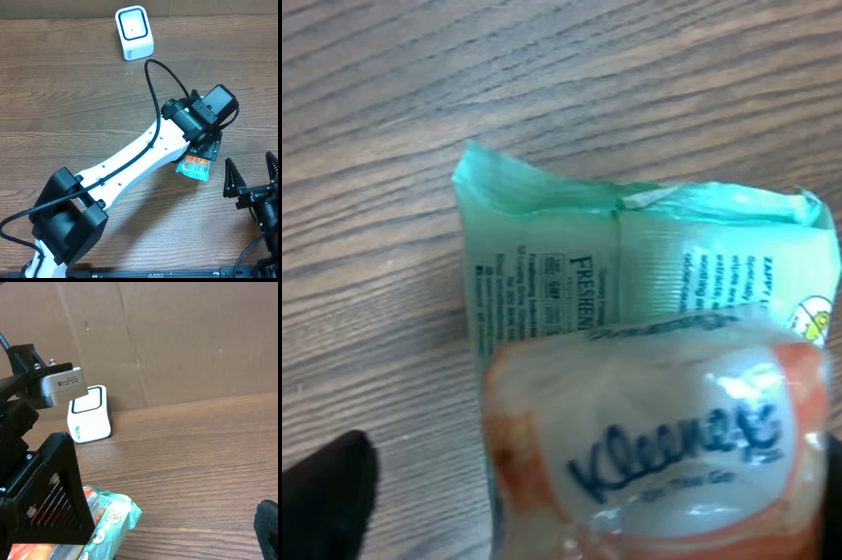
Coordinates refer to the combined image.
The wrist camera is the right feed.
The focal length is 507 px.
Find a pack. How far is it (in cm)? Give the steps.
Pixel: (648, 312)
Opposite edges: (465, 256), (833, 232)
Size in the image = sqrt((833 - 465)^2 + (256 - 232)^2) = 369 px
Physical size ≈ 7.1 cm
Depth = focal length * physical size / size in the image = 507 * 7.1 / 369 = 9.8 cm
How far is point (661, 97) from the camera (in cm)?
19.2
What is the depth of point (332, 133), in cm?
18.2
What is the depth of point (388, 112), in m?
0.183
